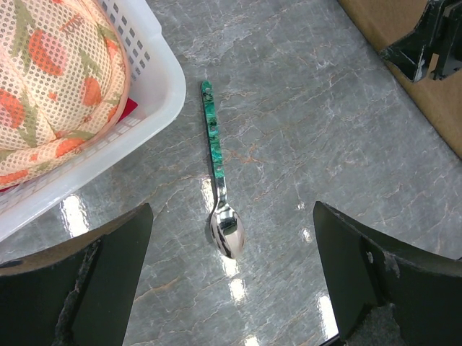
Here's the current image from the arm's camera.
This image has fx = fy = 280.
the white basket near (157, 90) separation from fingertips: 0.141m
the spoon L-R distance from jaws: Left: 0.007m
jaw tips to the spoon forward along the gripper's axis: 0.076m
